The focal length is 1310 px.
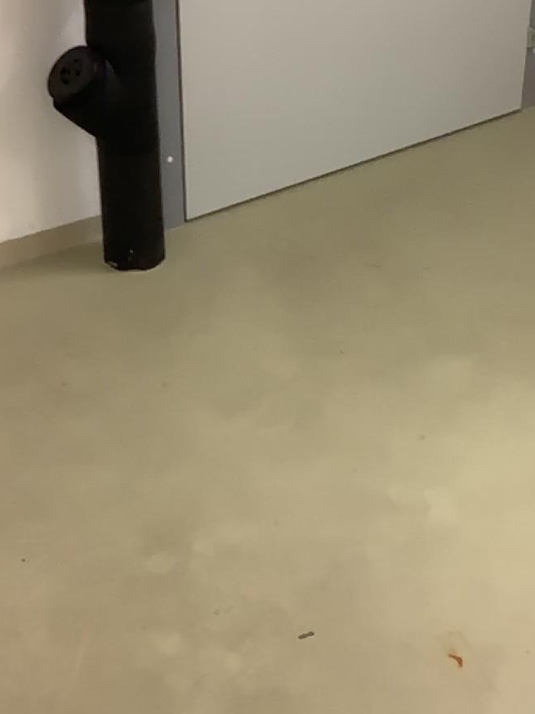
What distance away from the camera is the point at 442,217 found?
137 inches

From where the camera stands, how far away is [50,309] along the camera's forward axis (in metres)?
3.06

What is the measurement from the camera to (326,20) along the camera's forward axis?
3.50 m

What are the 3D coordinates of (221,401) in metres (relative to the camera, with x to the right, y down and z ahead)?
(-0.09, 0.09, 2.74)

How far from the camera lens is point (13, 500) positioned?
2.46m

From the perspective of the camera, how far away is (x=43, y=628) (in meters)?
2.18

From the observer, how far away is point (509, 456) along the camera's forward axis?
101 inches

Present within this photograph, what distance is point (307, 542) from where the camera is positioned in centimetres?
236

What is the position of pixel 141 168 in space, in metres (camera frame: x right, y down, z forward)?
(-0.30, -0.45, 3.11)

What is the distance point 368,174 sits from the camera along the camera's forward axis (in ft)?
12.2

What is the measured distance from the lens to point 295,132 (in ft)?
11.8

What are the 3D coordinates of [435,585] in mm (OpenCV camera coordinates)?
(290, 390, 2264)
